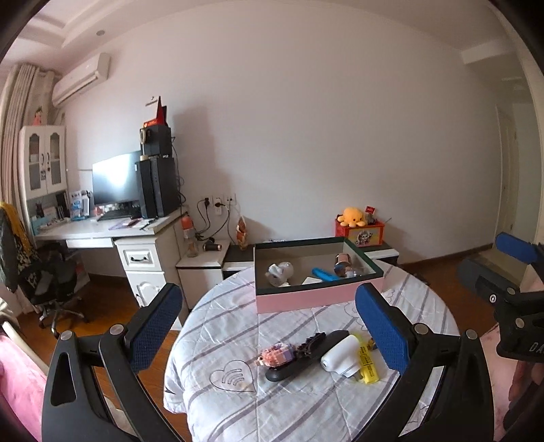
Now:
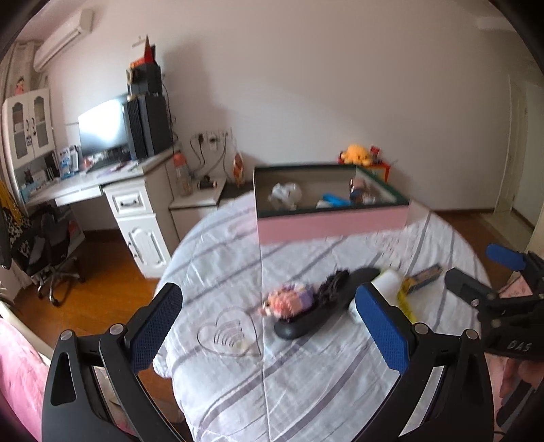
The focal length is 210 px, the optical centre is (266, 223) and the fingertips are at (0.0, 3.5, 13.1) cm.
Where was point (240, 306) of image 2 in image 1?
[241, 359]
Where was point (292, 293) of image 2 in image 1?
[279, 351]
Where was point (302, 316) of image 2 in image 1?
[285, 366]
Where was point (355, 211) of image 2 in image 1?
[336, 285]
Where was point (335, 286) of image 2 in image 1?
[310, 347]
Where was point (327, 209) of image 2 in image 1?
[313, 285]
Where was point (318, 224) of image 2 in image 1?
[304, 297]
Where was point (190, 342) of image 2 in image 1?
[204, 382]
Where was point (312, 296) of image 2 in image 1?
[292, 353]
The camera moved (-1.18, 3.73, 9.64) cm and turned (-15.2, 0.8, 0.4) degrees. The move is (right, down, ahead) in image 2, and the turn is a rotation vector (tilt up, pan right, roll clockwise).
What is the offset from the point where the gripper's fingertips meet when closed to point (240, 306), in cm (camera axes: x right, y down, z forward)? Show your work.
Match in image 1: (241, 359)
Lens distortion: too large to triangulate
Estimated depth: about 22.8 cm
Right of the camera: about -3.1 cm
Down from the camera: about 9.6 cm
Offset = (right, down, depth) - fingertips = (-3.1, 9.6, 22.8) - (0.0, 3.5, 13.1) = (-3.1, 6.1, 9.7) cm
Is that point where the fingertips would close? no
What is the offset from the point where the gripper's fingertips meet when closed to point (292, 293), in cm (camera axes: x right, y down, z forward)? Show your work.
Match in image 1: (279, 351)
Lens distortion: too large to triangulate
Estimated depth: about 19.8 cm
Right of the camera: about 2.6 cm
Down from the camera: about 6.9 cm
Offset = (right, down, depth) - fingertips = (2.6, 6.9, 19.8) - (0.0, 3.5, 13.1) = (2.6, 3.4, 6.7) cm
Is that point where the fingertips would close? no
